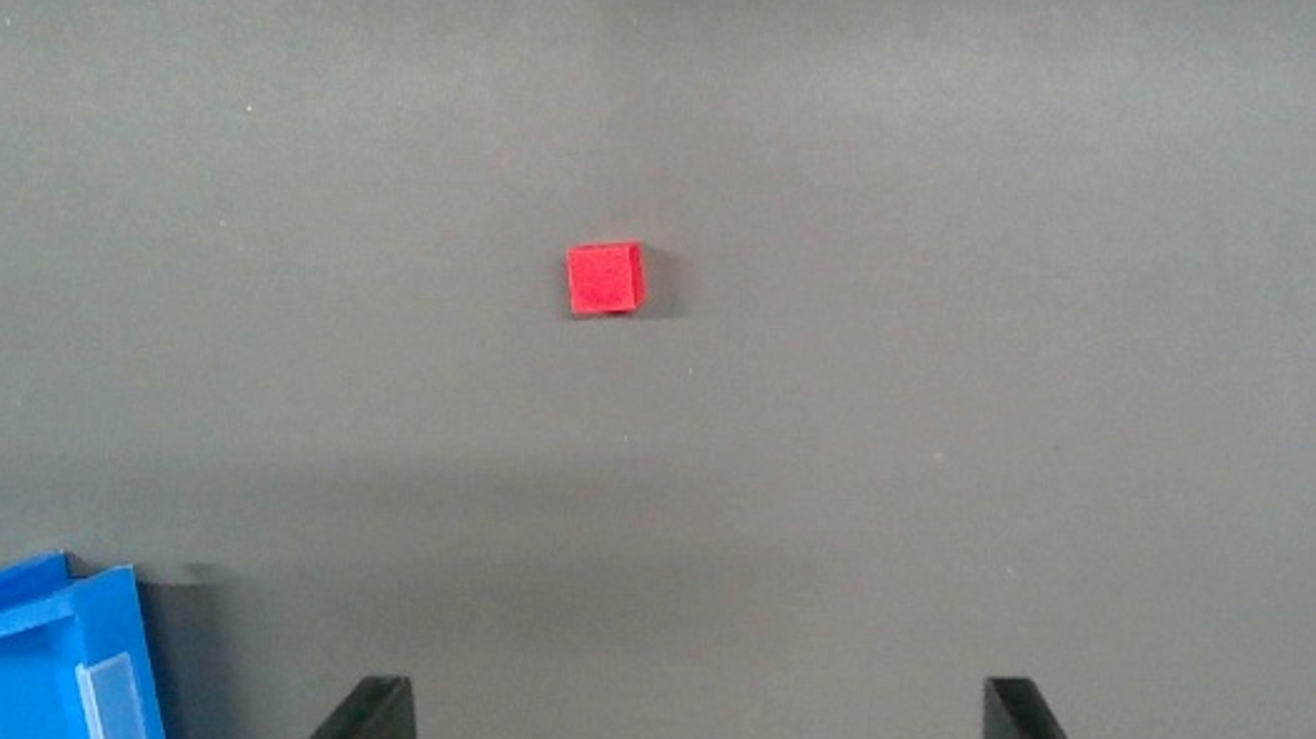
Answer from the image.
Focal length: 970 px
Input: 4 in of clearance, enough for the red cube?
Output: Yes
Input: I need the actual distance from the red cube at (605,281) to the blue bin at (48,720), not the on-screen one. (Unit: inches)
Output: About 18.8 in
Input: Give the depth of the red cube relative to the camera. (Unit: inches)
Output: About 22.1 in
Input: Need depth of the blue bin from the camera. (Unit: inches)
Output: About 24.9 in
